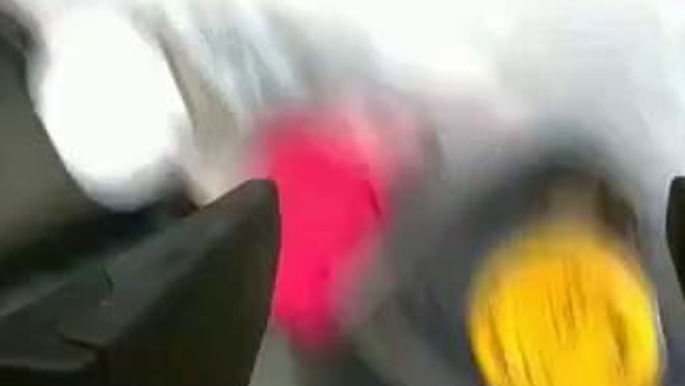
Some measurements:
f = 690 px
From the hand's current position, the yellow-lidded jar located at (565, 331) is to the right.
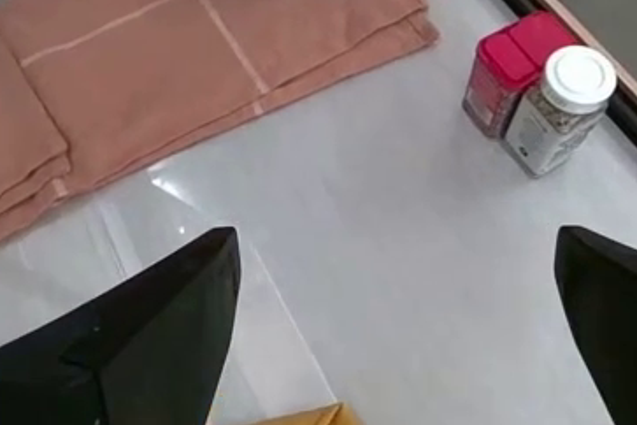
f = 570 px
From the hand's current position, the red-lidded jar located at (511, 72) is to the right.
